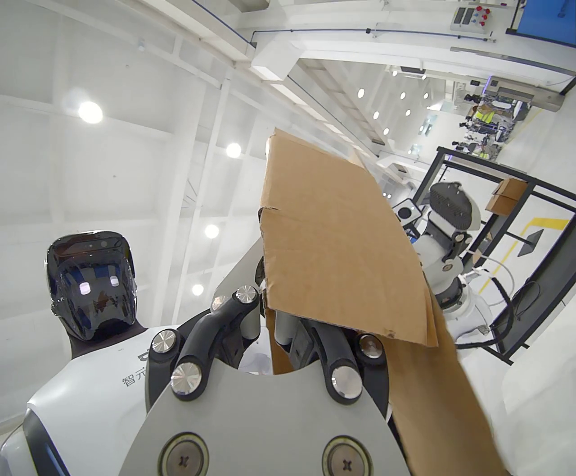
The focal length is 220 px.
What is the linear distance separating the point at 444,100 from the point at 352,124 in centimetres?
251.7

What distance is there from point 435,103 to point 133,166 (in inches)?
284.83

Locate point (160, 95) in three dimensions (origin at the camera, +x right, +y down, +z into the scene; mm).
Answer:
(-1533, -2008, 2956)

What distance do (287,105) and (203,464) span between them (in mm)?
4933

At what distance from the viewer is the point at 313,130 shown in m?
5.010

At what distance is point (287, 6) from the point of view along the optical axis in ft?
9.591

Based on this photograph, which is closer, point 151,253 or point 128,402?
point 128,402

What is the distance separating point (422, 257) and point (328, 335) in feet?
0.758

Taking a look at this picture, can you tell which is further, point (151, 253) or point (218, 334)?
point (151, 253)

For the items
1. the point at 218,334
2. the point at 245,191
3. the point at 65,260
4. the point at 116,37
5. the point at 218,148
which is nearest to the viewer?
the point at 218,334

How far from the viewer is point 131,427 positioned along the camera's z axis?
9.68 inches

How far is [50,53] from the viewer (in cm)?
210.5

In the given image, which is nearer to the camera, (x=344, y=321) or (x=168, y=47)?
(x=344, y=321)

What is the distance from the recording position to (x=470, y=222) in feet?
0.610

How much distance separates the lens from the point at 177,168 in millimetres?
3320

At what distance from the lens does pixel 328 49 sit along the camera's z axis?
2.896 meters

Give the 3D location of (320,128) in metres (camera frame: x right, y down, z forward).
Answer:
(1.201, -2.613, 5.031)

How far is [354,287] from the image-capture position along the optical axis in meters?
0.085

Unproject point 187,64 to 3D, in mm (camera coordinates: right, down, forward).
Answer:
(-1175, -2511, 2980)

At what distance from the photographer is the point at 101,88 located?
2.531 m

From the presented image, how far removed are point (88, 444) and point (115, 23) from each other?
3893 mm

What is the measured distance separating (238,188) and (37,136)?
281.7cm

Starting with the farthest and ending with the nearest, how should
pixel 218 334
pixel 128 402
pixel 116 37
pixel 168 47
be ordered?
1. pixel 168 47
2. pixel 116 37
3. pixel 128 402
4. pixel 218 334
